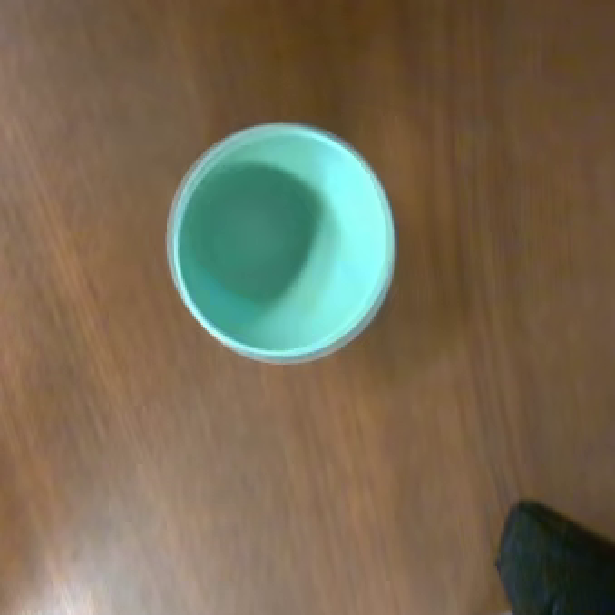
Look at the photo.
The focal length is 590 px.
| the mint-green plastic cup seen at (x=280, y=218) left/right from fingers (mm; use signs: + is right) | +25 |
| forward fingertip travel left to the mint-green plastic cup seen at (x=280, y=218) (mm) | 195 |
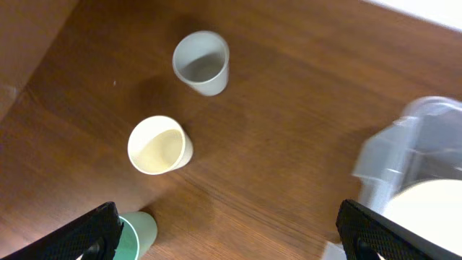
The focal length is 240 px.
| the green cup seen at (x=138, y=235) left/right from fingers (mm; use signs: + is right) | -119 |
| forward fingertip travel left to the green cup seen at (x=138, y=235) (mm) | 137 |
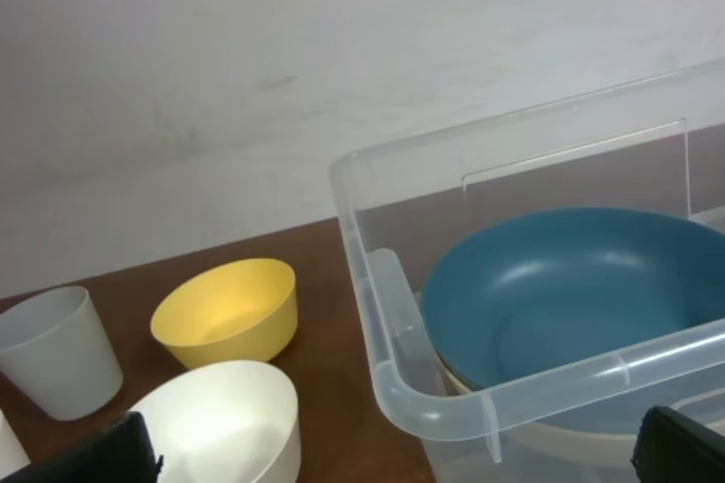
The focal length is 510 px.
| the yellow bowl seen at (x=228, y=313) left/right from fingers (mm; use signs: + is right) | -153 |
| forward fingertip travel left to the white bowl seen at (x=220, y=413) (mm) | 188 |
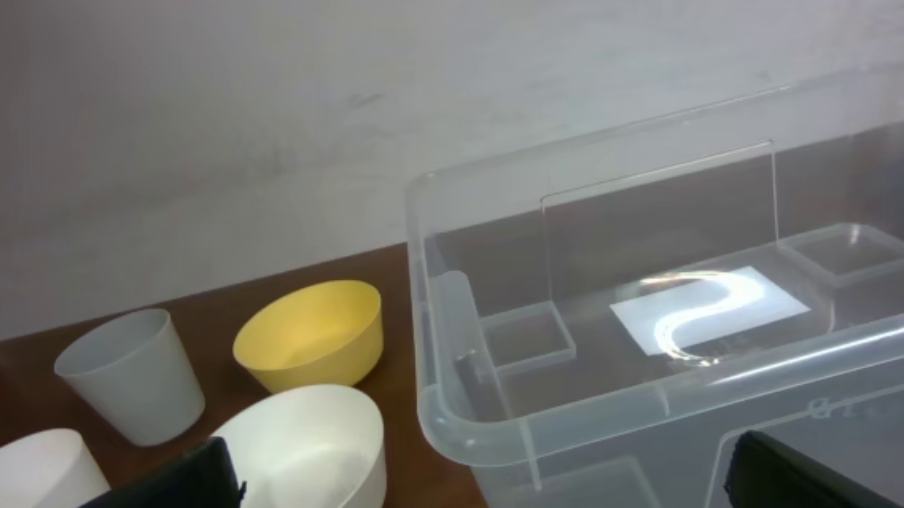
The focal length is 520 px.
| the white bowl seen at (x=304, y=440) left/right from fingers (mm; count right as positive) | -121 |
| forward fingertip travel left to the yellow bowl seen at (x=312, y=339) (mm) | 307 |
